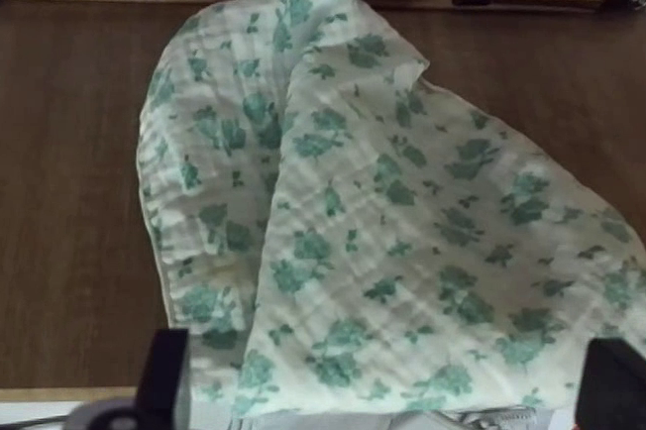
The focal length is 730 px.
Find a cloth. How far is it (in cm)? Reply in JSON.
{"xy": [400, 269], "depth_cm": 26.6}
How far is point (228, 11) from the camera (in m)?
0.317
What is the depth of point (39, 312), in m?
0.263
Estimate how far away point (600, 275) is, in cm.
26.4
